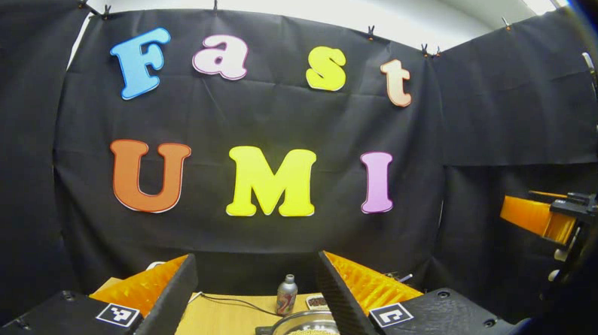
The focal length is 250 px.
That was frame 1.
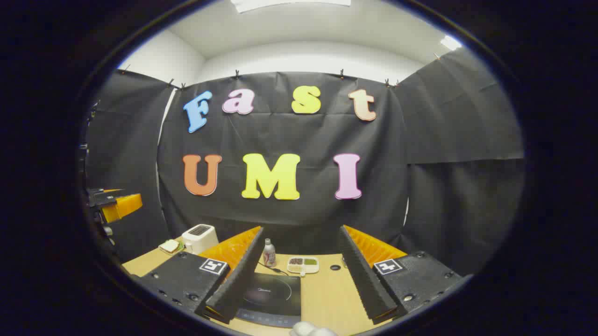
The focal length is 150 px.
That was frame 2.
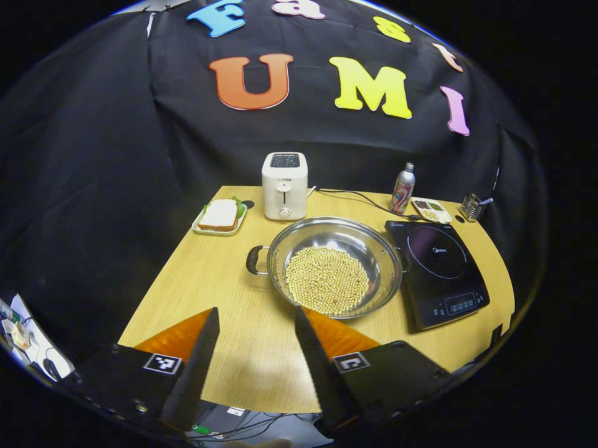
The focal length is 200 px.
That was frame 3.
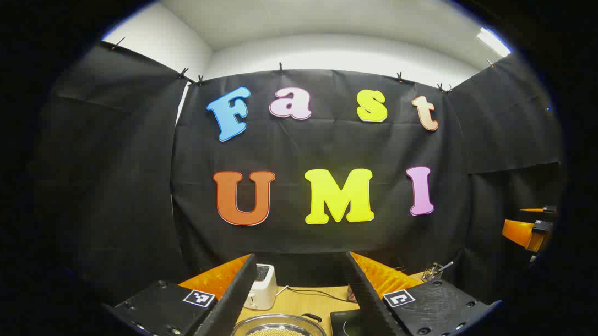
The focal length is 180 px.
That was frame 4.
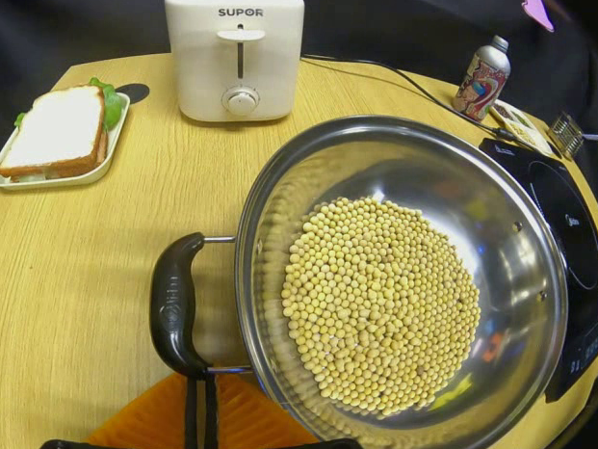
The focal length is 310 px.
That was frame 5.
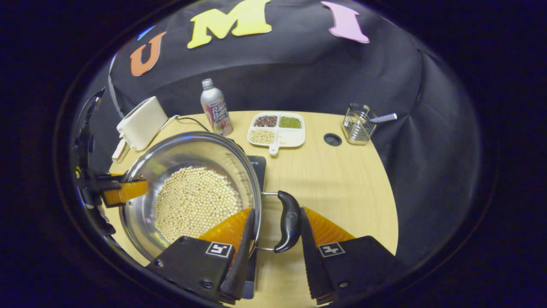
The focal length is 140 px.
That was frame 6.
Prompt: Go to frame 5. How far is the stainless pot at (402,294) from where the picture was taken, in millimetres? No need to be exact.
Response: 229 millimetres

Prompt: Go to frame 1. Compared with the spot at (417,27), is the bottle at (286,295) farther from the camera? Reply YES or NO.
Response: NO

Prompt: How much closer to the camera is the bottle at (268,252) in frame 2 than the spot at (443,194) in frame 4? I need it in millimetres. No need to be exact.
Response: 186 millimetres

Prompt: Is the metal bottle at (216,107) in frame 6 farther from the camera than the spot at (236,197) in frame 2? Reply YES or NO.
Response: NO

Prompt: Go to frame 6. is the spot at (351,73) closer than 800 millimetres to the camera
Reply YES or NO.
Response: YES

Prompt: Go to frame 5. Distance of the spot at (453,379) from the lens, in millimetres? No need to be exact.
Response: 195 millimetres

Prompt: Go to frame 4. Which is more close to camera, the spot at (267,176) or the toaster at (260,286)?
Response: the toaster at (260,286)

